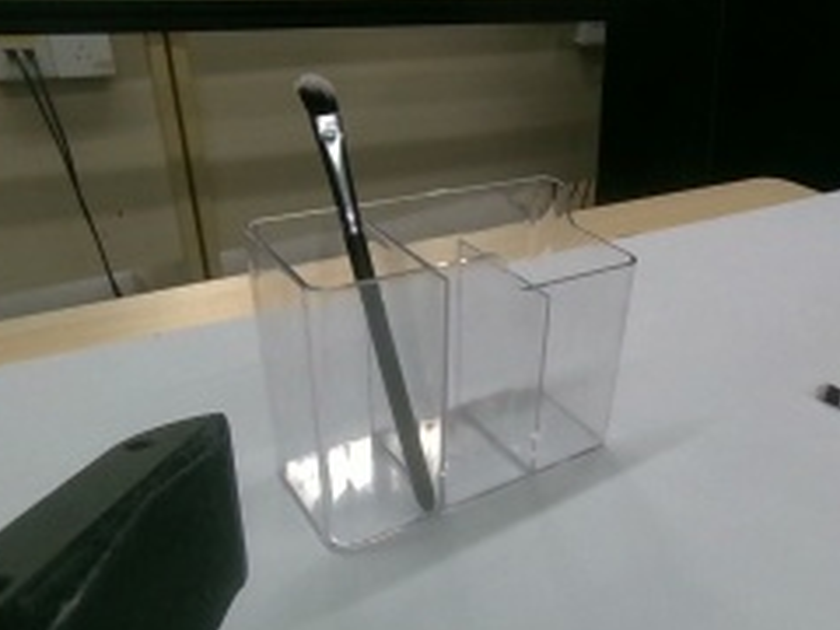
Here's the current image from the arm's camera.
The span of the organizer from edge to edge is 13.0 cm.
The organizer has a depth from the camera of 24.4 cm.
